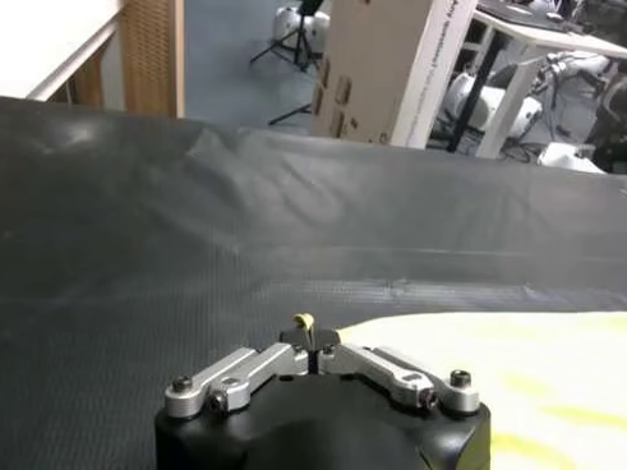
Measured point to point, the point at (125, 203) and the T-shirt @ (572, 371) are 11.7 inches apart.
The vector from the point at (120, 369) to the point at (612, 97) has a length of 89.2 inches.
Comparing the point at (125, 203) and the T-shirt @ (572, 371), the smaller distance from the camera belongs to the T-shirt @ (572, 371).
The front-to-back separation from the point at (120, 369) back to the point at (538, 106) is 96.7 inches.
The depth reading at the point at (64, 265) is 9.1 inches.
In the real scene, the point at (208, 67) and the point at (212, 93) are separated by 17.2 inches, point to point.
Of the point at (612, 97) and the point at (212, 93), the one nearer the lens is the point at (612, 97).
